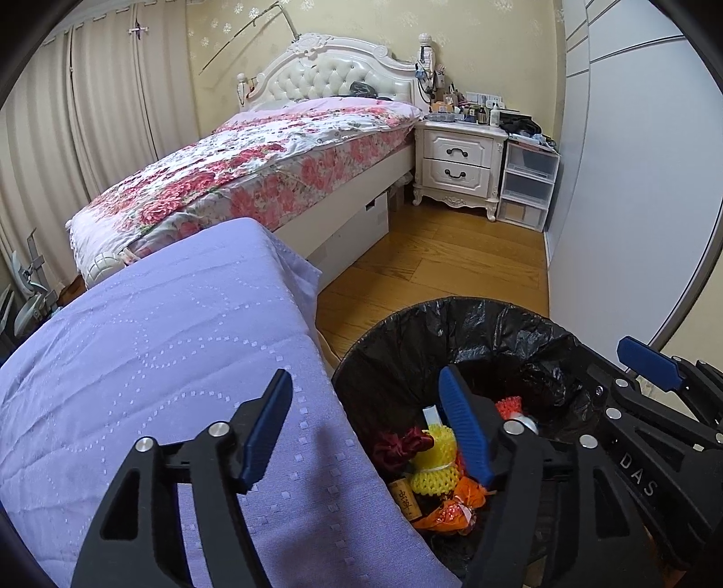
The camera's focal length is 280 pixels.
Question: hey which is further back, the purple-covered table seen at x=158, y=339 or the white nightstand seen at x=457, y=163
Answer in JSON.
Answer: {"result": "white nightstand"}

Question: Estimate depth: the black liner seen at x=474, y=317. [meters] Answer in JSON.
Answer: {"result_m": 0.288}

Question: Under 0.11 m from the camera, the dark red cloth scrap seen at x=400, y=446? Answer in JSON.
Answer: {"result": false}

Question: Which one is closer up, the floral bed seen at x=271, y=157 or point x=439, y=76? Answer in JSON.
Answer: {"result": "floral bed seen at x=271, y=157"}

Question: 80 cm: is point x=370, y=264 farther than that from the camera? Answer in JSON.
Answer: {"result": true}

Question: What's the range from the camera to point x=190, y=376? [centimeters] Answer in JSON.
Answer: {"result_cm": 15.5}

